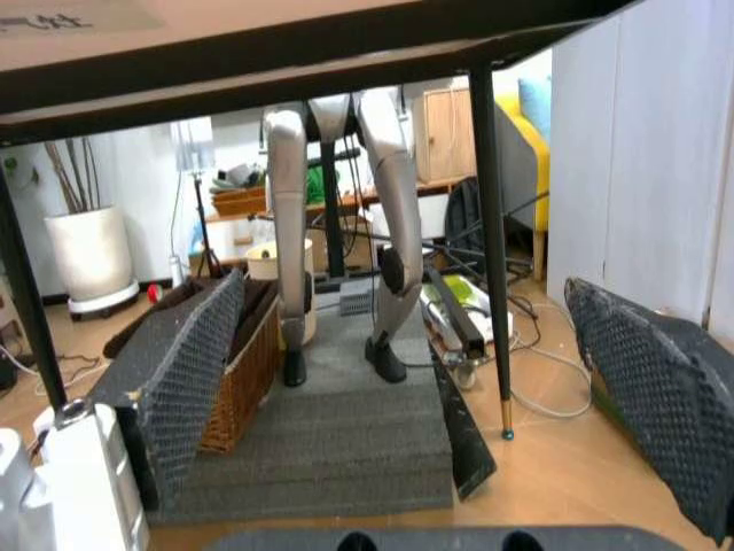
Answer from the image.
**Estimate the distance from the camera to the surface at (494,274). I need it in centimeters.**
~90.8 cm.

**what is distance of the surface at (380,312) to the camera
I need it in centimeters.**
~111.4 cm.

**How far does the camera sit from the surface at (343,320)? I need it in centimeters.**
~159.3 cm.

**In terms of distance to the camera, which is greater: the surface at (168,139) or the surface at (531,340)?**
The surface at (168,139).

